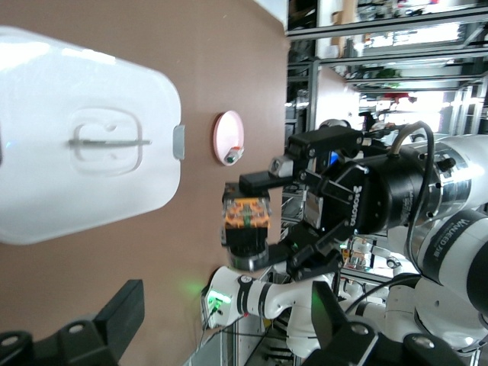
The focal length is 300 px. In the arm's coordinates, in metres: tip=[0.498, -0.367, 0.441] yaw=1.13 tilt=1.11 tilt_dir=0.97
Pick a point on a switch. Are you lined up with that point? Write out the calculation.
Switch: pixel (245, 221)
Where the gripper would land if lowered straight down: left of the picture
Gap right in the picture ≈ 0.032 m
Gap up in the picture ≈ 0.034 m
Picture right, in the arm's axes = (cos(yaw), sin(yaw)) = (cos(1.13), sin(1.13)) = (0.427, 0.904)
Picture up, in the arm's axes = (-sin(yaw), cos(yaw)) = (-0.904, 0.427)
Move = gap right × picture right + gap up × picture up = 0.032 × (0.427, 0.904) + 0.034 × (-0.904, 0.427) = (-0.017, 0.043) m
New position = tip + move = (0.498, -0.367) + (-0.017, 0.043) = (0.481, -0.324) m
Length of the move = √((-0.017)² + 0.043²) = 0.046 m
Lined up (within 0.02 m)? 0.046 ≥ 0.02, so no
